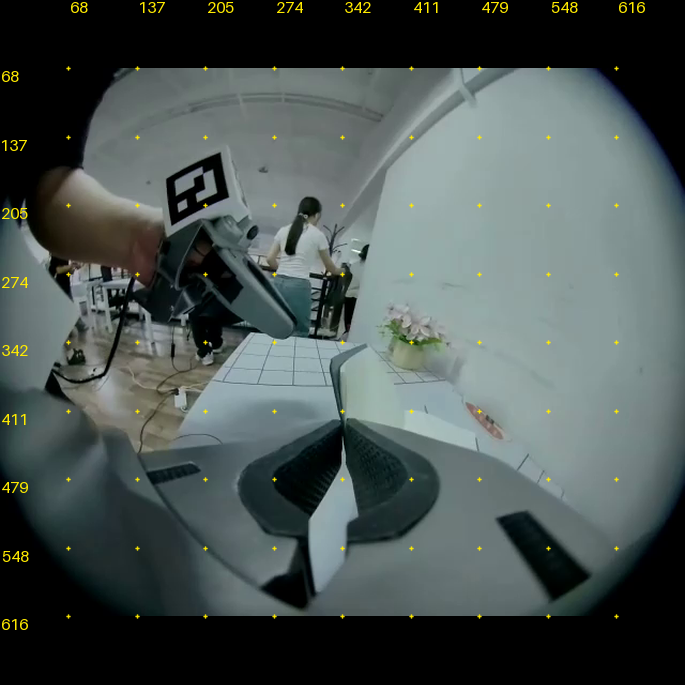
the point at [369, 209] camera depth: 214.2cm
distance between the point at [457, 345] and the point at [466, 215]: 47.2cm
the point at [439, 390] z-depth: 38.5cm
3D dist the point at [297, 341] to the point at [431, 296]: 52.9cm
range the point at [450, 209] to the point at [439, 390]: 68.8cm
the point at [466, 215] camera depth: 40.5cm
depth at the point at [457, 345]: 44.4cm
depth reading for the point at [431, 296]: 57.4cm
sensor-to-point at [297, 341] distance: 51.0cm
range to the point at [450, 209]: 47.3cm
